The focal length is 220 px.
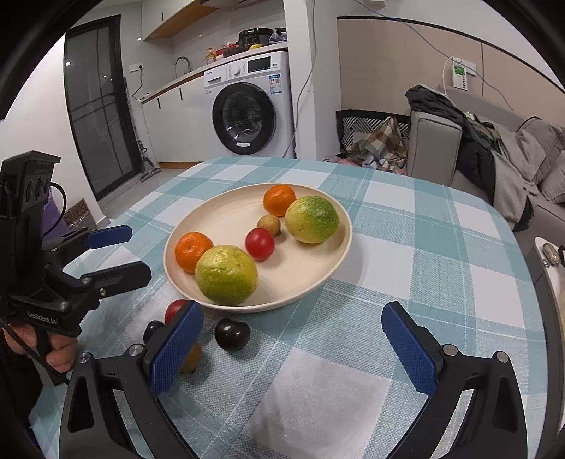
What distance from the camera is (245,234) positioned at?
24.5 cm

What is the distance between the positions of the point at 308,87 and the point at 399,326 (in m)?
1.166

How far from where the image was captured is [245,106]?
123.4cm

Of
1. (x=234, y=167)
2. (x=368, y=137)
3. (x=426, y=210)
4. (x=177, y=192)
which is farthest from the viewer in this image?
(x=368, y=137)

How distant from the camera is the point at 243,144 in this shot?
1210 millimetres

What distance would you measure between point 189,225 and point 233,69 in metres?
1.211

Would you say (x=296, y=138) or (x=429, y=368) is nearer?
(x=429, y=368)

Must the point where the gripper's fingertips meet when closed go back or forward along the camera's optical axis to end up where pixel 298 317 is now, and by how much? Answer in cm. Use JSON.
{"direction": "forward", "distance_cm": 3.6}

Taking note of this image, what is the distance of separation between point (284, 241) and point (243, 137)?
1.248 metres

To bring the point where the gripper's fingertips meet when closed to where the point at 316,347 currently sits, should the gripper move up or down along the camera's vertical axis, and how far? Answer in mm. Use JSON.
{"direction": "down", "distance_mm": 38}

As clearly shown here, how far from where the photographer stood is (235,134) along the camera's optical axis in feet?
4.022

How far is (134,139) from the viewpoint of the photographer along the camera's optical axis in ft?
5.363

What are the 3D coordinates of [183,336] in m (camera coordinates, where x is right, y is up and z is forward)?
(-0.049, -0.041, 0.083)

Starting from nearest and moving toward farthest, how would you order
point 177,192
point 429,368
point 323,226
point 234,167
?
point 429,368
point 323,226
point 177,192
point 234,167

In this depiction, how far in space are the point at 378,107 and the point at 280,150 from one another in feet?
2.555

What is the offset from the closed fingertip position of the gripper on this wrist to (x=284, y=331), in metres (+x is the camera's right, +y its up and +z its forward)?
(-0.008, -0.030, 0.027)

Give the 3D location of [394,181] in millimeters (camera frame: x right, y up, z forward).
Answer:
(176, 109, 333)

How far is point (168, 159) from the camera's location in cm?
185.5

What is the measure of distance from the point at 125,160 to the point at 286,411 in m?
2.551

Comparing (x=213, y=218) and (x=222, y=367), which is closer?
(x=222, y=367)

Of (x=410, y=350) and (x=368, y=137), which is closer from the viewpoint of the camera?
(x=410, y=350)

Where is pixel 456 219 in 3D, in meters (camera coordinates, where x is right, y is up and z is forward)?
(0.233, 0.035, 0.242)

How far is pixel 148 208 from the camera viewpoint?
34.0cm

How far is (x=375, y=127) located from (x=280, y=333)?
5.030 ft

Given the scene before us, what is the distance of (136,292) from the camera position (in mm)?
192

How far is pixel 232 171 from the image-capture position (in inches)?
16.50

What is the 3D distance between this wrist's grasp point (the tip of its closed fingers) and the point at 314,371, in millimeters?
53
